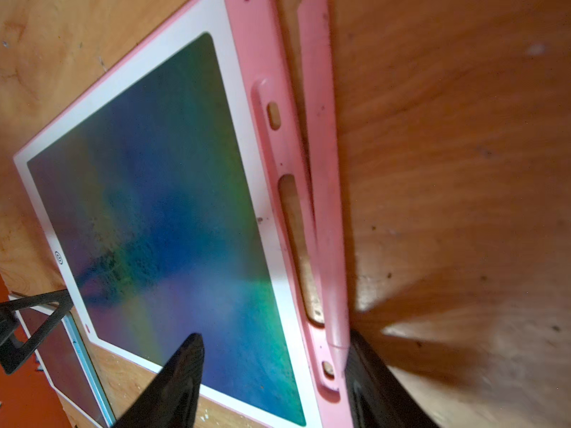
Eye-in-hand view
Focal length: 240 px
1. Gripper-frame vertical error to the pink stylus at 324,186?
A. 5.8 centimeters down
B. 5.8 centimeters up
B
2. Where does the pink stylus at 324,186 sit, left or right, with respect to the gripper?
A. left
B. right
B
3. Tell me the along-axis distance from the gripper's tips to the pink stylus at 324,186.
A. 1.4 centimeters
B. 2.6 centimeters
A
